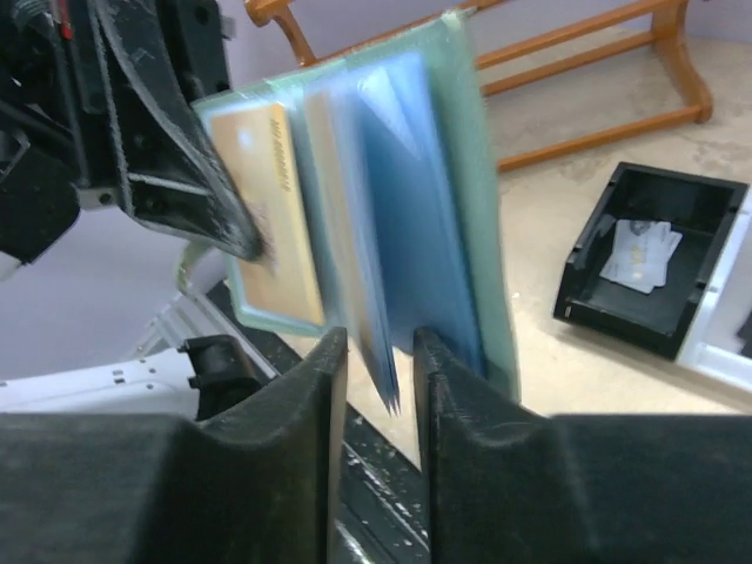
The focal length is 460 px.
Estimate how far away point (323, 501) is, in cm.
9.1
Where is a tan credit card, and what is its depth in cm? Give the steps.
Pixel: (252, 138)
Edges: (245, 110), (290, 316)
Size in the image = sqrt((290 - 245)^2 + (316 - 110)^2) = 211 px
Actual size ≈ 8.3 cm
Distance = focal length * actual size / size in the image = 460 * 8.3 / 211 = 18.1 cm
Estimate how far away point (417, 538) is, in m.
0.458
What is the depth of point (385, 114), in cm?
12.3
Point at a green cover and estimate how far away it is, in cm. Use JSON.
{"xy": [440, 40], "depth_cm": 11.0}
